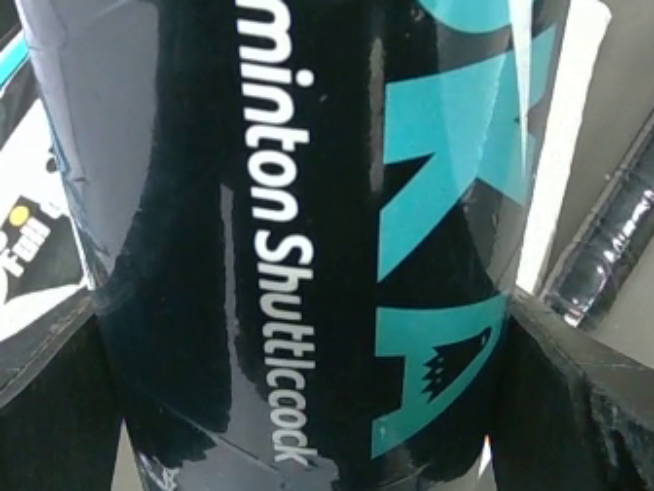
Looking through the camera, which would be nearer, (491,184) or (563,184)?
(491,184)

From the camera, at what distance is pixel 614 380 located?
0.094 m

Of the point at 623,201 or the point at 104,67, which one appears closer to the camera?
the point at 104,67

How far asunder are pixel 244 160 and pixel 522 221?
1.66 inches

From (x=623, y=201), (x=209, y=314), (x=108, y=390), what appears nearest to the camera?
(x=209, y=314)

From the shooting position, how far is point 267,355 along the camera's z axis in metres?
0.095

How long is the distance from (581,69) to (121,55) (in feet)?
0.949

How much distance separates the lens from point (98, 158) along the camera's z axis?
0.284ft

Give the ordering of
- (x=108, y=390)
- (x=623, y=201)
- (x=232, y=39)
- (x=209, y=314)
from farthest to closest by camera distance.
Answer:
(x=623, y=201) → (x=108, y=390) → (x=209, y=314) → (x=232, y=39)

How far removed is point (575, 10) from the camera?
1.081 ft

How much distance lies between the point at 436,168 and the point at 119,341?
0.054 m

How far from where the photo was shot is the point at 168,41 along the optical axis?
2.82 inches

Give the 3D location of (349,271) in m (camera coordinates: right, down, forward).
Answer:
(0.002, 0.003, 0.087)

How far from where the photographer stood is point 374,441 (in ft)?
0.349

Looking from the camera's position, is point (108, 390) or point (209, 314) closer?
point (209, 314)

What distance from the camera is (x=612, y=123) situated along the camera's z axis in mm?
331

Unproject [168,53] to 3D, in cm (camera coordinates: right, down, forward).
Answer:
(-1.5, -1.9, 7.2)

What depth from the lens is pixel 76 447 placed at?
0.359 ft

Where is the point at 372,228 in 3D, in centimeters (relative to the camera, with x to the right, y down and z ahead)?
(0.5, -0.2, 8.4)

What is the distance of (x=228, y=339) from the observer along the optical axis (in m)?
0.095

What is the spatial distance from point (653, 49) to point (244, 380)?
302 mm

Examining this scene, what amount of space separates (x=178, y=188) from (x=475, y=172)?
0.033 meters

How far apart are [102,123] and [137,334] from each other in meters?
0.033
